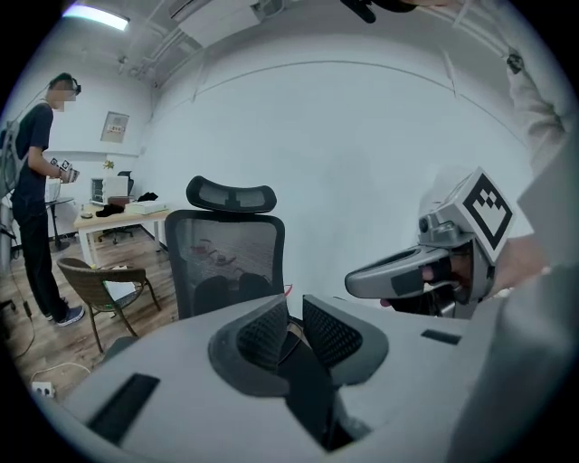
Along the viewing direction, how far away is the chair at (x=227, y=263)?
around 50.7cm
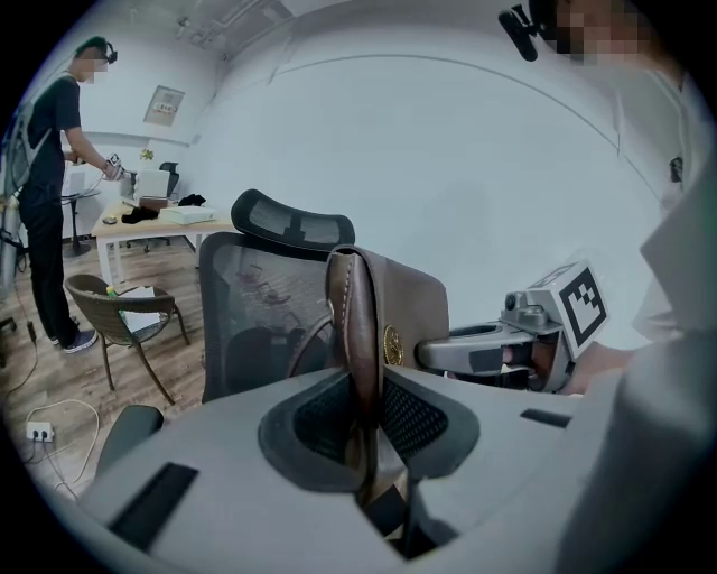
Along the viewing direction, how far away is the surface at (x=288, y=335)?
around 48.2cm
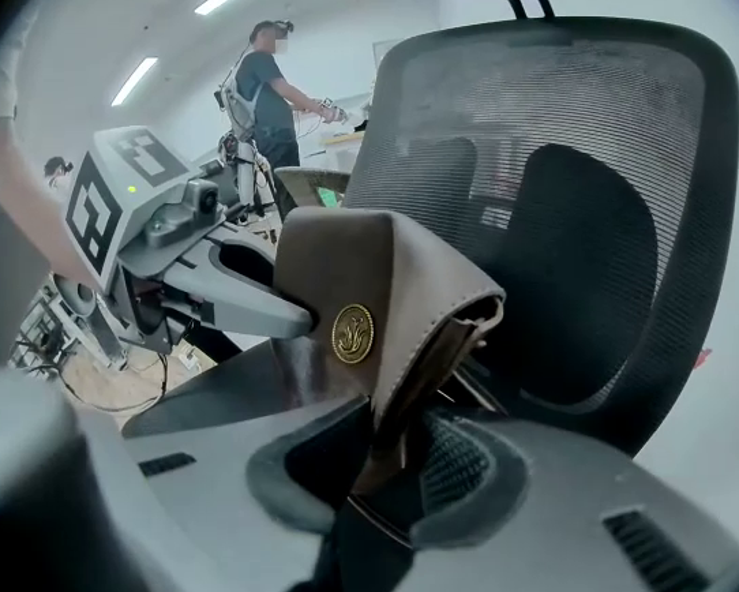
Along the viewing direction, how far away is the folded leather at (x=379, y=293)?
around 11.9cm
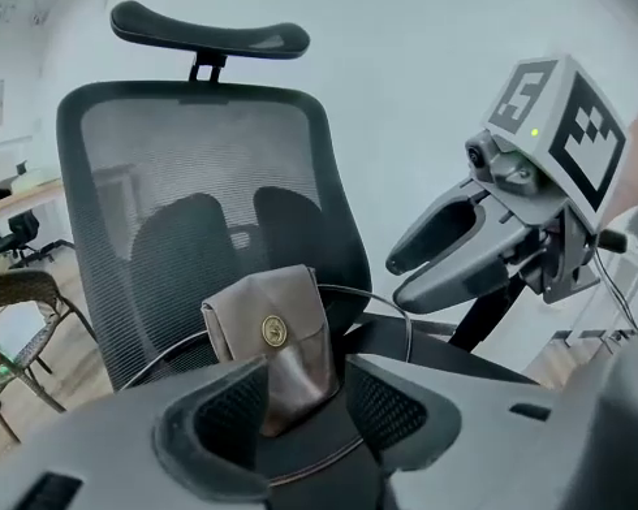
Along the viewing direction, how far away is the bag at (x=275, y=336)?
around 22.6cm
